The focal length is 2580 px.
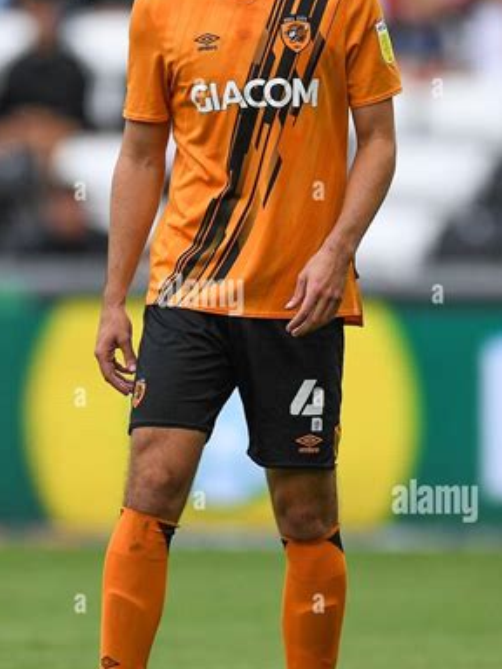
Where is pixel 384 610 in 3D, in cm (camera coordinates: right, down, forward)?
(60, 125, 1164)

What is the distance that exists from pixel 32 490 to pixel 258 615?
10.5 ft

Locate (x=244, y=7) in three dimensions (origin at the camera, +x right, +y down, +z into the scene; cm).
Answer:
(-2, -86, 677)

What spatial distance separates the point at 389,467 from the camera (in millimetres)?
14057

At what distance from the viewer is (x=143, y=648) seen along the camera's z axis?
6688 millimetres

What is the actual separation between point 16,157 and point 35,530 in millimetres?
2725

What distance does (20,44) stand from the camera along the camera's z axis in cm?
1774

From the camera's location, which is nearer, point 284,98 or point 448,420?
point 284,98

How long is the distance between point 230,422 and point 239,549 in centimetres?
73

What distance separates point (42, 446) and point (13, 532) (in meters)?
0.57

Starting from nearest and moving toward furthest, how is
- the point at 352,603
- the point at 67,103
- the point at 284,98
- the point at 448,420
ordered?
the point at 284,98
the point at 352,603
the point at 448,420
the point at 67,103

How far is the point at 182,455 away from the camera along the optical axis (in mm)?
6662

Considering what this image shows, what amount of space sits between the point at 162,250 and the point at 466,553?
7.29 metres

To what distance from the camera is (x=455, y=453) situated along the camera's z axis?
14.0 m

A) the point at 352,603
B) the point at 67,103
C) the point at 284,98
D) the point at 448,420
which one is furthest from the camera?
the point at 67,103

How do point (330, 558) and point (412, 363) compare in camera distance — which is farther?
point (412, 363)

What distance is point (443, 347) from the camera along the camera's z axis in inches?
558

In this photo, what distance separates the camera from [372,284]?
46.7ft

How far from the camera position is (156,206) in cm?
695

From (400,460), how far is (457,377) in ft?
1.84

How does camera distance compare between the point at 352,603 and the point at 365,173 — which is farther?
the point at 352,603

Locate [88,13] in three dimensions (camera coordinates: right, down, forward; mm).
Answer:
(-1126, -2223, 17776)

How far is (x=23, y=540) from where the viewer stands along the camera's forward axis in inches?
568
